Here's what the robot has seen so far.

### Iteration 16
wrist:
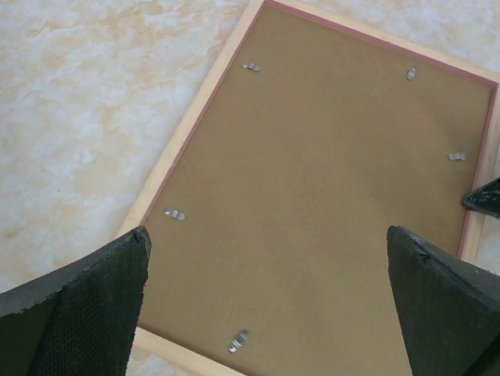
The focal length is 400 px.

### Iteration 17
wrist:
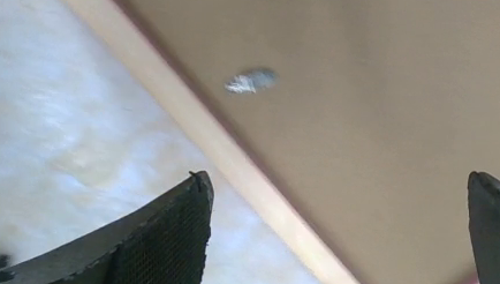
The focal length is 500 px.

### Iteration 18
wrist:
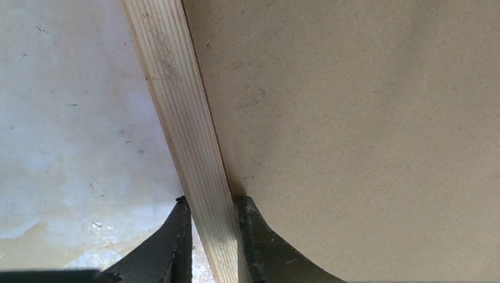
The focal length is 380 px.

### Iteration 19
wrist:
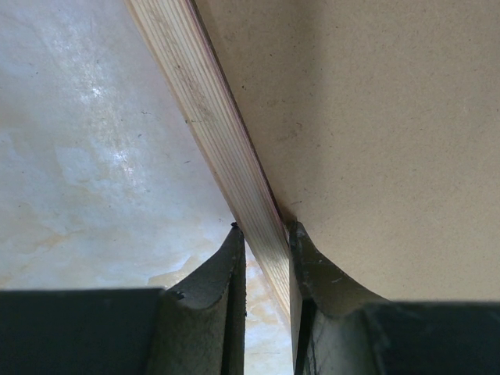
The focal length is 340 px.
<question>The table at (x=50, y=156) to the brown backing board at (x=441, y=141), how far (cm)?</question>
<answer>15.9 cm</answer>
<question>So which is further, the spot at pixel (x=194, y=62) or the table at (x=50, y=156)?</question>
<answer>the table at (x=50, y=156)</answer>
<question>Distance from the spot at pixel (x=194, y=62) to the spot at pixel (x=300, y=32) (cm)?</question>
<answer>3.7 cm</answer>
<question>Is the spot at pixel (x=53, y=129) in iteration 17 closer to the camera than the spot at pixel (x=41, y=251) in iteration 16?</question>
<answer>yes</answer>
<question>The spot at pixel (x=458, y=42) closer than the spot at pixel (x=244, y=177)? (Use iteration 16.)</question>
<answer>no</answer>
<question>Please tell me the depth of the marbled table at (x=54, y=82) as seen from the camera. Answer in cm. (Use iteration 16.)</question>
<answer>47.4 cm</answer>
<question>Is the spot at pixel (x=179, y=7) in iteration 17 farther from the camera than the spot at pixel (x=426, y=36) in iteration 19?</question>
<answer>yes</answer>
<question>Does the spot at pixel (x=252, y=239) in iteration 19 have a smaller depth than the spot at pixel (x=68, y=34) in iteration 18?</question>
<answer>no</answer>
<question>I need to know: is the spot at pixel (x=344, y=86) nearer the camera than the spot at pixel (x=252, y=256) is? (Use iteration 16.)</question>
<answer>no</answer>
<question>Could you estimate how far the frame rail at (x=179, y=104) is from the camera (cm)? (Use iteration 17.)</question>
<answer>25.2 cm</answer>
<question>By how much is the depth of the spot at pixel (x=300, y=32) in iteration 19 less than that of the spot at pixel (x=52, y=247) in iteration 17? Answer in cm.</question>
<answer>16.1 cm</answer>
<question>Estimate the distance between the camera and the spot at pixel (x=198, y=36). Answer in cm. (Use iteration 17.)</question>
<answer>24.1 cm</answer>
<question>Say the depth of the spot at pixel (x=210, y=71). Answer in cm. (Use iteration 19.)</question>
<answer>11.0 cm</answer>
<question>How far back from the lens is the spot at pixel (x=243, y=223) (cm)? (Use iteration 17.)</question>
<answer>27.5 cm</answer>
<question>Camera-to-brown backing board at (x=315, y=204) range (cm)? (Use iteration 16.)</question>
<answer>42.5 cm</answer>
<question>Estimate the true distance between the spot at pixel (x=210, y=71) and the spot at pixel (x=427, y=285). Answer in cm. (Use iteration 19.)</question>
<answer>17.5 cm</answer>
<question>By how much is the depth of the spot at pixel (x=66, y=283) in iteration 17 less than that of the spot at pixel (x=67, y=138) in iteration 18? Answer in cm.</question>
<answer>4.7 cm</answer>
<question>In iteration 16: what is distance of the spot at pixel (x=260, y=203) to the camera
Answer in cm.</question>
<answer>42.3 cm</answer>
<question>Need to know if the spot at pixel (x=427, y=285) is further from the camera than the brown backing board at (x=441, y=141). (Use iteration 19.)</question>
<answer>yes</answer>
